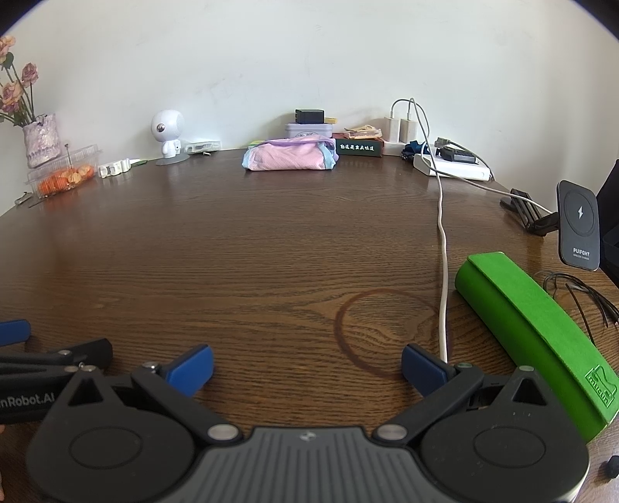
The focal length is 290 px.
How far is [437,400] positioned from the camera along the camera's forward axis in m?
0.067

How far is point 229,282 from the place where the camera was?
0.209 m

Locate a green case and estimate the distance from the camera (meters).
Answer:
(529, 333), 0.129 meters

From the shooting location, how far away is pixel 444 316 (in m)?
0.161

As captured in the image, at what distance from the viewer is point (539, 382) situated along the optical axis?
65mm

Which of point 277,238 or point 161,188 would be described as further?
point 161,188

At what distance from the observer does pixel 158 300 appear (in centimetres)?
19.2

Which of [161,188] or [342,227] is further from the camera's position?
[161,188]

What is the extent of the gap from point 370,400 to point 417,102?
678 mm

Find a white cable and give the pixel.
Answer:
(445, 264)

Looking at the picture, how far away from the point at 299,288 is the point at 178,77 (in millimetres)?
672

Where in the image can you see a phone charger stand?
(578, 228)

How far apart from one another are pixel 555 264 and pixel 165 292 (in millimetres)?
392

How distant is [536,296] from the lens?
14.8 centimetres

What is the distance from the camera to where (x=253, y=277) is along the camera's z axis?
21.4 centimetres

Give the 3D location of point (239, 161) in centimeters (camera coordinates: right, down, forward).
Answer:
(-13.6, -23.6, 52.2)

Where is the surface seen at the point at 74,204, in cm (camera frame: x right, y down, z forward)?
(-45.6, -14.8, 40.5)

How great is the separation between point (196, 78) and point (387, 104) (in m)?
0.459

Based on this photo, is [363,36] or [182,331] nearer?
[182,331]

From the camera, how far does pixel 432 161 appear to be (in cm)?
44.0
